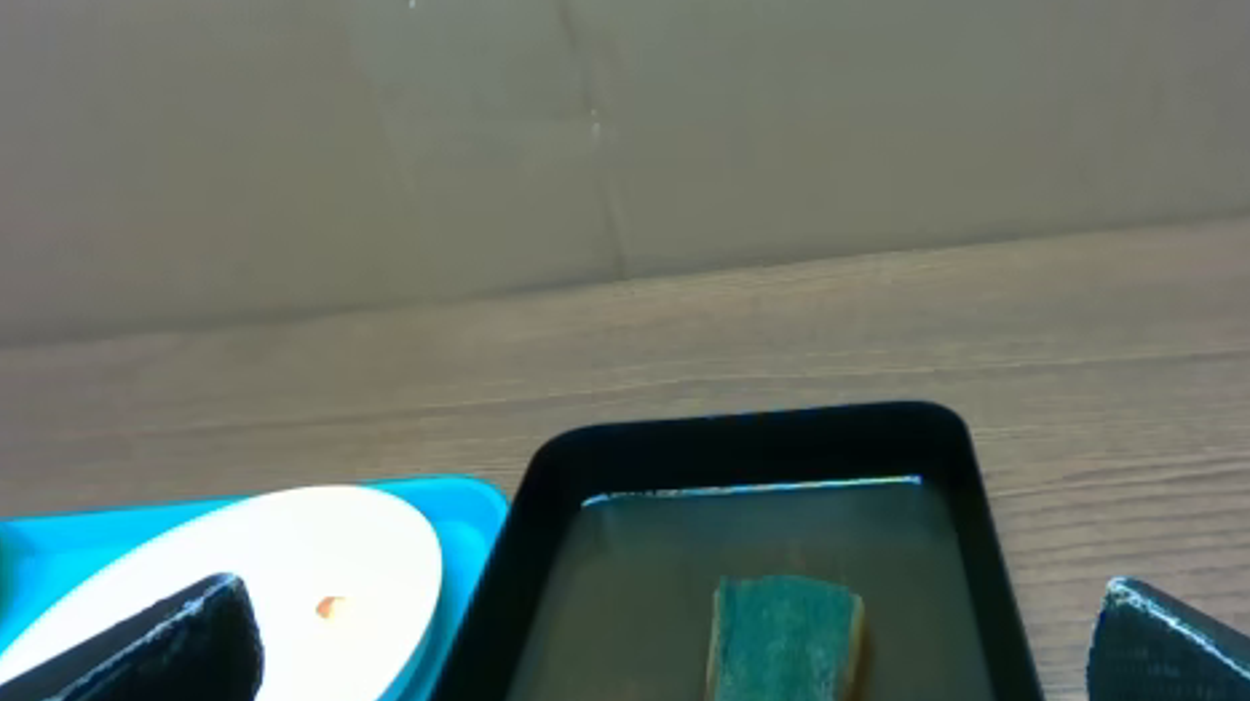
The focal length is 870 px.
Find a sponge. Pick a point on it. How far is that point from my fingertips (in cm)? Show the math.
Where the fingertips would meet: pixel (667, 623), depth ≈ 9.5 cm
Sponge: pixel (782, 667), depth ≈ 27.6 cm
Forward = object depth - fingertip depth = 27.6 - 9.5 = 18.1 cm
Right of the fingertips ≈ 3.6 cm
Down from the fingertips ≈ 8.1 cm
Distance = √(forward² + right² + down²) = √(18.1² + 3.6² + 8.1²) = 20.2 cm
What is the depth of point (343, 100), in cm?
61.4
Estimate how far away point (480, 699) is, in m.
0.30
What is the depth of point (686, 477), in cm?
40.1
